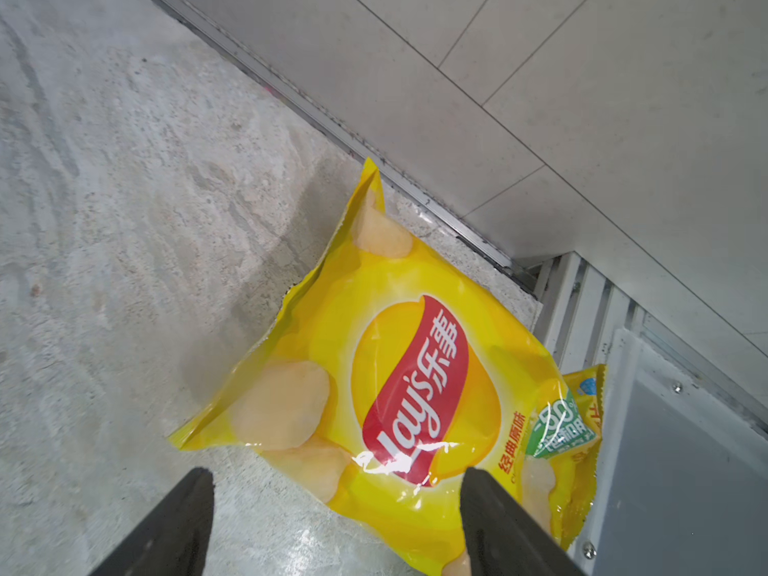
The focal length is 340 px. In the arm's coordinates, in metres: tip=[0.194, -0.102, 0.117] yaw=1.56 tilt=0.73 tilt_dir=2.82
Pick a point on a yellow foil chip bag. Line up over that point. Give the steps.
Yellow foil chip bag: at (394, 385)
Going straight down, the gripper lands at: (306, 445)
Gap right in the image ≈ 0.038 m
Gap up in the image ≈ 0.022 m
Image right, in the arm's axes = (cos(yaw), sin(yaw)) = (cos(1.56), sin(1.56)) = (0.011, 1.000)
Image up, in the arm's axes = (-sin(yaw), cos(yaw)) = (-1.000, 0.011)
Move = gap right × image right + gap up × image up = 0.038 × (0.011, 1.000) + 0.022 × (-1.000, 0.011) = (-0.022, 0.038) m
New position = tip + move = (0.194, -0.102) + (-0.022, 0.038) = (0.172, -0.064) m
Distance to move = √((-0.022)² + 0.038²) = 0.044 m
Already lined up (within 0.02 m)? 0.044 ≥ 0.02, so no
